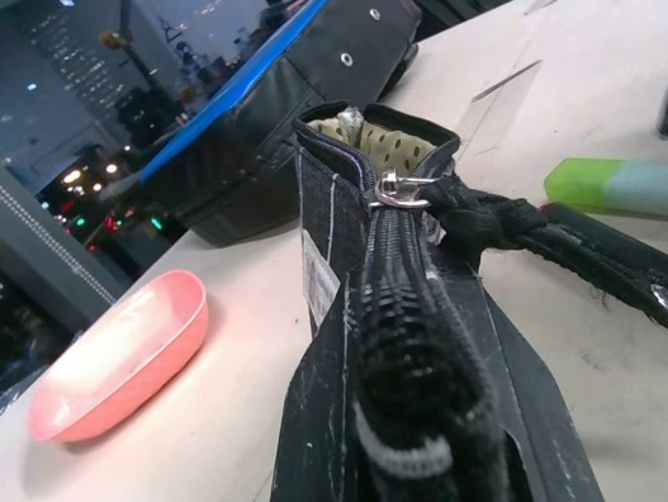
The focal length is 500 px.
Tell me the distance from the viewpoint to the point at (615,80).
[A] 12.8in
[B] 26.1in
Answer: [A]
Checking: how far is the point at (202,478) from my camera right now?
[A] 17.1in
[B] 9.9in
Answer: [B]
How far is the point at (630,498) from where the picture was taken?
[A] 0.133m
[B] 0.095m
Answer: [A]
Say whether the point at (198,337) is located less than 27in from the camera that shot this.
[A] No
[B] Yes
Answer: [B]
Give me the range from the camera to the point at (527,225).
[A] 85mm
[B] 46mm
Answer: [A]
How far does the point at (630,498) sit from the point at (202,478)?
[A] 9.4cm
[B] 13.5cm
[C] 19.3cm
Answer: [C]
